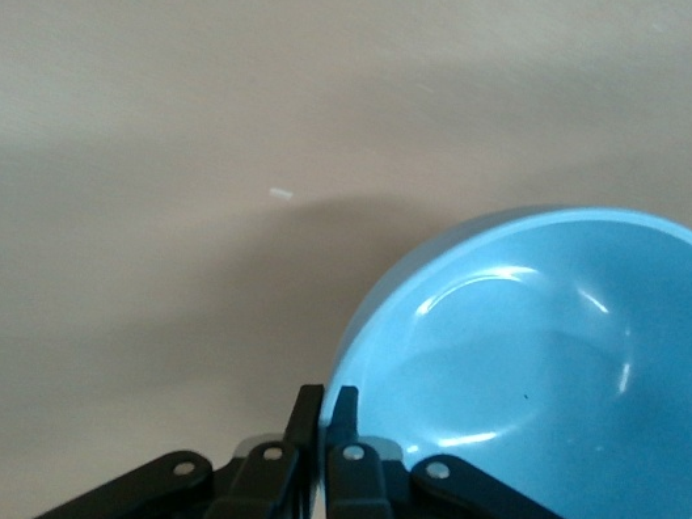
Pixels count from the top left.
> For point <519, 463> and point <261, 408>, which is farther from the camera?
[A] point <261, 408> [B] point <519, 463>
A
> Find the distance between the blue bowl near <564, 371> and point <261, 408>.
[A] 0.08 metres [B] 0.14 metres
B
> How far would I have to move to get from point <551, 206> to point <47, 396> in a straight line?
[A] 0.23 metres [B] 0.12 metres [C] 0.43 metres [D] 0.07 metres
A
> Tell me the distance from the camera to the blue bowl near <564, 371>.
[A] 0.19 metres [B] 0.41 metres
A
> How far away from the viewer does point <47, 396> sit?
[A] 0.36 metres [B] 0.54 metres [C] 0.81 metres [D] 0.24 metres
D
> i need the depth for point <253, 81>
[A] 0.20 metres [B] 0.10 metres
A
